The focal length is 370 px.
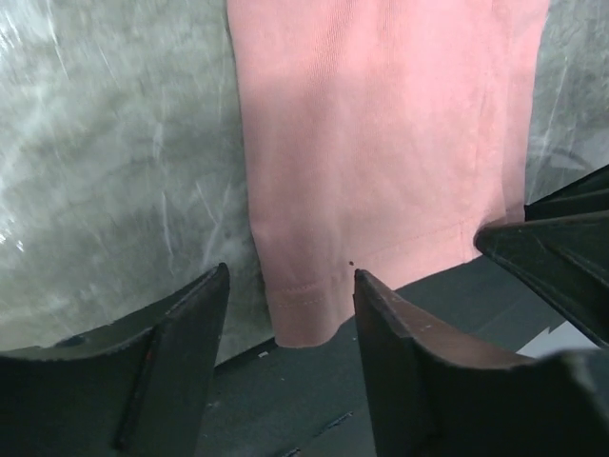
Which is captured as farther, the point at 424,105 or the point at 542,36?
the point at 542,36

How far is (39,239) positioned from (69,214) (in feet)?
0.04

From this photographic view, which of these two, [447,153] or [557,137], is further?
[557,137]

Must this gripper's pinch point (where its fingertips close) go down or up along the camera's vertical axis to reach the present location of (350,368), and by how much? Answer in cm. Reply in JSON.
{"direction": "down", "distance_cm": 5.7}

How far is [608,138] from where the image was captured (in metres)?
0.30

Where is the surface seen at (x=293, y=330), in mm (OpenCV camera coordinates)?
(-4, 44, 164)

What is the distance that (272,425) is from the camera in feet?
0.60

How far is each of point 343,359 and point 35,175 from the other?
0.16m

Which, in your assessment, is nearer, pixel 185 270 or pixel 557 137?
pixel 185 270

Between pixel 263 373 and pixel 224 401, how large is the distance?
0.068 feet

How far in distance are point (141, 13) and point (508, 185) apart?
209 millimetres

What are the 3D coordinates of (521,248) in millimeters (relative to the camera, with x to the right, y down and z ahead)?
(114, 9, 192)

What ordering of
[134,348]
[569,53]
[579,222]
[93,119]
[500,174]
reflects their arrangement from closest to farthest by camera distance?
[134,348] → [93,119] → [579,222] → [500,174] → [569,53]

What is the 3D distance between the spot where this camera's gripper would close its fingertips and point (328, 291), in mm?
27

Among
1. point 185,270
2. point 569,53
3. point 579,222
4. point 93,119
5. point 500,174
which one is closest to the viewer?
point 93,119

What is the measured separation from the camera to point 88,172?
11.9 centimetres

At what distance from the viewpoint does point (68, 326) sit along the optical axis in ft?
0.42

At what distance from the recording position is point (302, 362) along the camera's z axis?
0.603ft

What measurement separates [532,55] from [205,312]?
0.747 ft

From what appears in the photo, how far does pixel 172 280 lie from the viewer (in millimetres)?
142

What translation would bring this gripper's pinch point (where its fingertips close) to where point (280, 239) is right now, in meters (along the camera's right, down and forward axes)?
(-0.004, -0.014, 0.007)

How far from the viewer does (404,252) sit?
19.2cm

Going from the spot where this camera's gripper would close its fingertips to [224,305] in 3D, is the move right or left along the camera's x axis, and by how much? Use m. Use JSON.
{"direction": "left", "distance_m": 0.025}

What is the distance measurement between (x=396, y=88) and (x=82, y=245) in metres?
0.15

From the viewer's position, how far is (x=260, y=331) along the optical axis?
0.17m

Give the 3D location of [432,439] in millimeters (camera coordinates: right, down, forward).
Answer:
(22, 36, 64)

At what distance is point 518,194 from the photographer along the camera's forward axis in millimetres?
229
